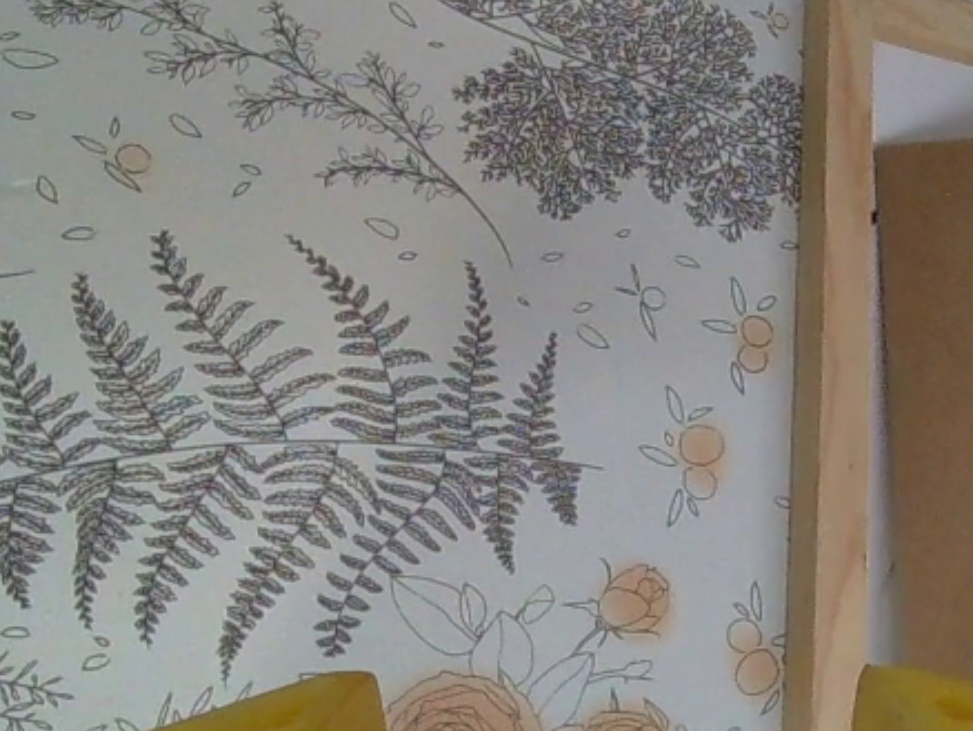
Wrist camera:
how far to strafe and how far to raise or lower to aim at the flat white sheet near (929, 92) Right 10.2 centimetres and up 3.8 centimetres
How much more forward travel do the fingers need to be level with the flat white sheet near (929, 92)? Roughly 22.1 centimetres
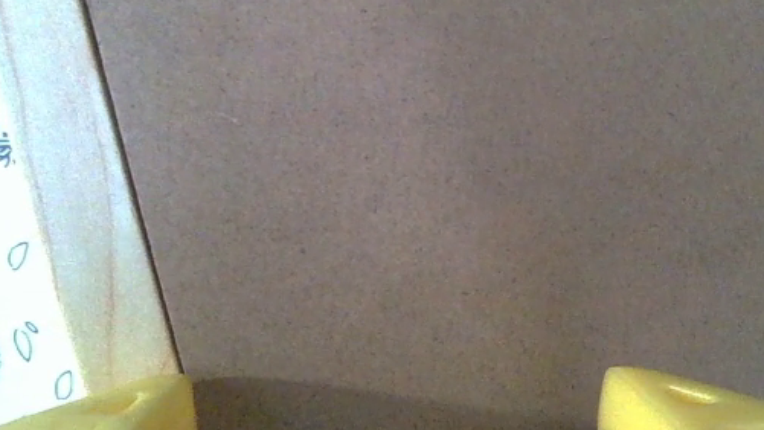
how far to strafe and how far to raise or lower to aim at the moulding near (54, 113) Left 5.9 centimetres and up 3.8 centimetres
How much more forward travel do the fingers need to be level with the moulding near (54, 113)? Roughly 2.7 centimetres
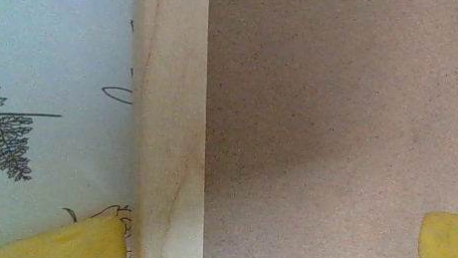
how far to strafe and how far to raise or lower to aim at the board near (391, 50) Right 4.4 centimetres and up 2.4 centimetres
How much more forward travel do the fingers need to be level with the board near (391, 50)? Roughly 6.2 centimetres
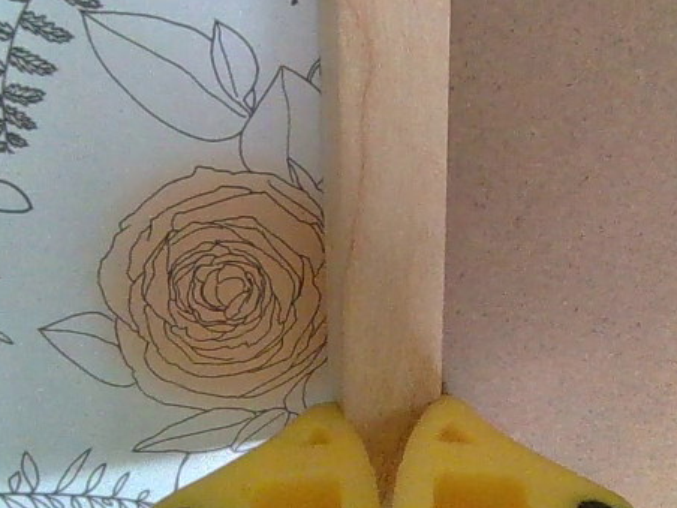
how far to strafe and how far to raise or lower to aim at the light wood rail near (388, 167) Right 0.0 centimetres and up 4.3 centimetres
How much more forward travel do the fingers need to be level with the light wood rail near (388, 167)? Roughly 0.9 centimetres
